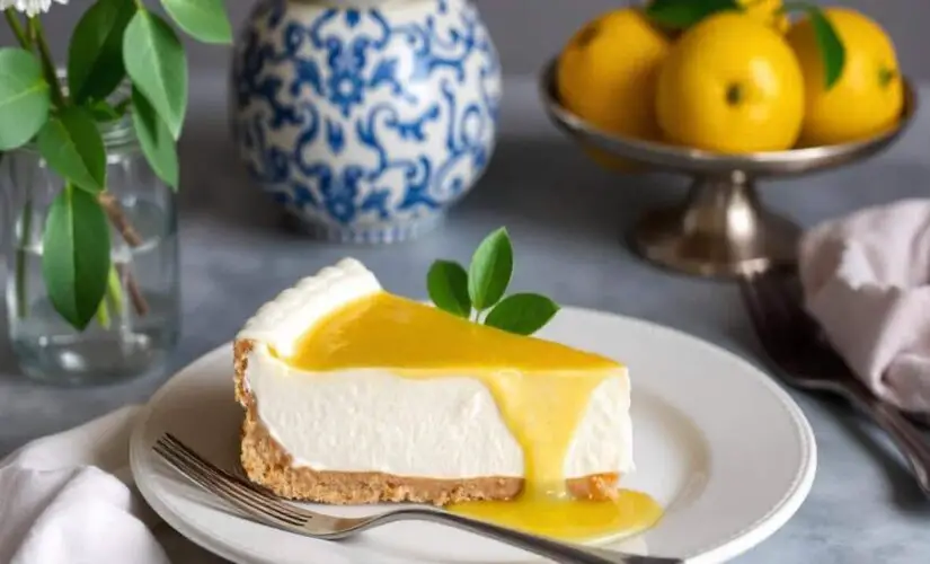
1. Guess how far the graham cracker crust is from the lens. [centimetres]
69.1 centimeters.
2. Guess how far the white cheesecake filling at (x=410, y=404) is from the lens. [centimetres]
68.5 centimeters.
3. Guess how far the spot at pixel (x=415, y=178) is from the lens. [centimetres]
87.1 centimeters.
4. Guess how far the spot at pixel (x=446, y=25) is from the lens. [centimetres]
86.5 centimeters.
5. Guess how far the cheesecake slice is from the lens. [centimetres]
68.5 centimeters.
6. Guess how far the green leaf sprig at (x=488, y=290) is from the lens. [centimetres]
71.7 centimeters.
